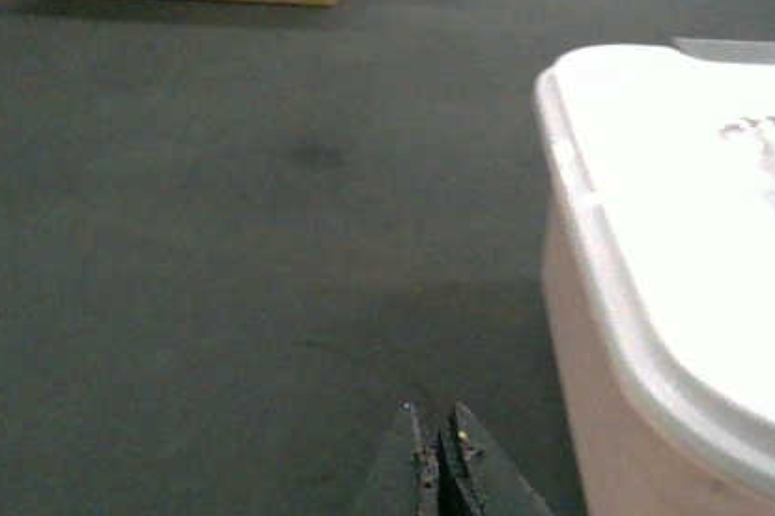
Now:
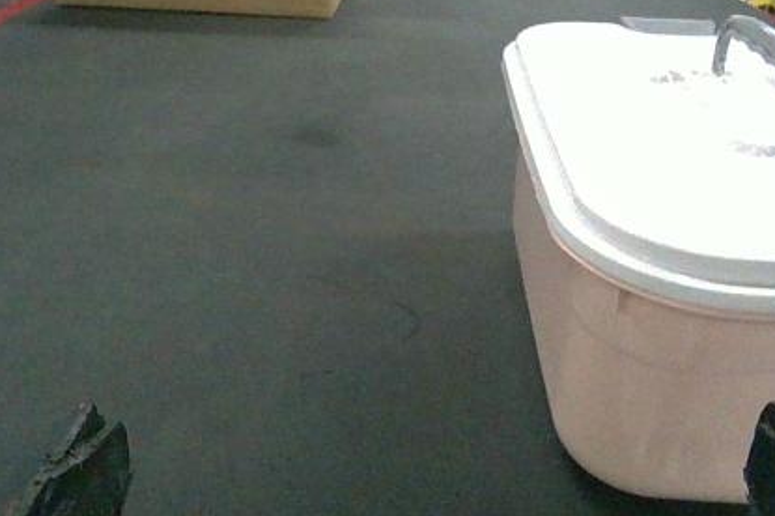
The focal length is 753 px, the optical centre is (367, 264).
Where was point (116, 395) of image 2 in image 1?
[74, 511]
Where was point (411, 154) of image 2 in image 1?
[422, 176]
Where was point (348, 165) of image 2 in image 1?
[351, 191]
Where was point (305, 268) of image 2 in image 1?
[301, 330]
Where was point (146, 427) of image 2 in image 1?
out of view
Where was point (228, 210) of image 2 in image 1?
[215, 251]
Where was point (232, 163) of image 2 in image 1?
[221, 189]
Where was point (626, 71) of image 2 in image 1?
[690, 120]
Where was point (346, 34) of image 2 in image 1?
[350, 26]
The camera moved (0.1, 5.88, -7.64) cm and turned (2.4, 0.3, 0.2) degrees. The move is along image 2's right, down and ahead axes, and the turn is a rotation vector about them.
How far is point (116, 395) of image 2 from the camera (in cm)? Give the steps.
Same point in image 1: (74, 511)
Lens distortion: small
With the camera's turn undone = (74, 511) rotated by (-2.4, -0.3, -0.2) degrees = (66, 548)
Parallax in y = 548 - 395 = 153 px
Pixels from centre = 548 - 264 = 284 px
Depth = (focal length * move down - pixels from centre * move ahead) / parallax = (753 * 5.88 - 284 * (-7.64)) / 153 = (4427.64 - (-2169.76)) / 153 = 6597.4 / 153 = 43.1 cm
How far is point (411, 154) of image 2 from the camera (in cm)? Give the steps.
Same point in image 1: (422, 176)
Lens distortion: small
With the camera's turn undone = (422, 176) rotated by (-2.4, -0.3, -0.2) degrees = (418, 208)
Parallax in y = 208 - 154 = 54 px
Pixels from centre = 208 - 264 = -56 px
Depth = (focal length * move down - pixels from centre * move ahead) / parallax = (753 * 5.88 - (-56) * (-7.64)) / 54 = (4427.64 - 427.84) / 54 = 3999.8 / 54 = 74.1 cm
